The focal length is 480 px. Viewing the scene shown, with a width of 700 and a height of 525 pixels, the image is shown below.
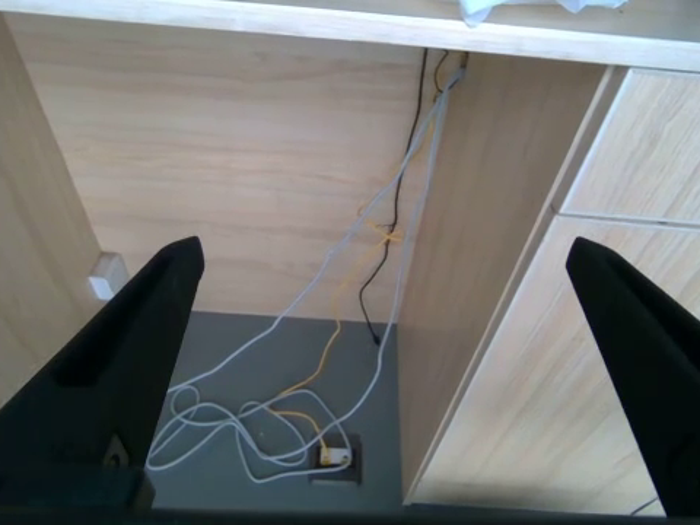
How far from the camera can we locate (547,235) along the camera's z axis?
420 millimetres

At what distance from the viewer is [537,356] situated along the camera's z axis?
551mm

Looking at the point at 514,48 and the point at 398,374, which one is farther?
the point at 398,374

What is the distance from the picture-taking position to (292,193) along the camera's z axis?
40.65 inches

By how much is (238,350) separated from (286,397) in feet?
0.601

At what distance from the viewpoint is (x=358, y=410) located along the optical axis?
45.70 inches

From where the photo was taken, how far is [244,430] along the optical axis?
111.7 cm

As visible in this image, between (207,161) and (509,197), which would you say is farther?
(207,161)

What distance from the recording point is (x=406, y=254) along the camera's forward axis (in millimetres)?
1130

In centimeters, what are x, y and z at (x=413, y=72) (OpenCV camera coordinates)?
(10.9, -32.2, 83.3)

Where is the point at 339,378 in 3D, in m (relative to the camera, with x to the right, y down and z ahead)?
(-0.025, 0.292, 1.210)

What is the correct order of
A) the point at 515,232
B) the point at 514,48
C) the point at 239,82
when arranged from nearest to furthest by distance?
the point at 514,48 < the point at 515,232 < the point at 239,82

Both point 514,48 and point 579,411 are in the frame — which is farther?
point 579,411

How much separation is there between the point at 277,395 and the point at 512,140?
34.32 inches

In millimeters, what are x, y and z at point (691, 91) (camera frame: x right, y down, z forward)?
(225, -113, 320)

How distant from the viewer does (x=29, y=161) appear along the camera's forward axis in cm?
89.7

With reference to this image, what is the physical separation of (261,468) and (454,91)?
86.7 cm

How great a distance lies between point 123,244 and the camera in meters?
1.170

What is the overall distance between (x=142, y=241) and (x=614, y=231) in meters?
1.036

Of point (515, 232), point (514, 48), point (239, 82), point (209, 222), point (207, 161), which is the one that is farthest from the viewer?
point (209, 222)

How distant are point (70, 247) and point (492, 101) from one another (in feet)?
2.957

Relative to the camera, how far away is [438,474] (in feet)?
2.732

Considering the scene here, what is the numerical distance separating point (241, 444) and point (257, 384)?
0.483 ft
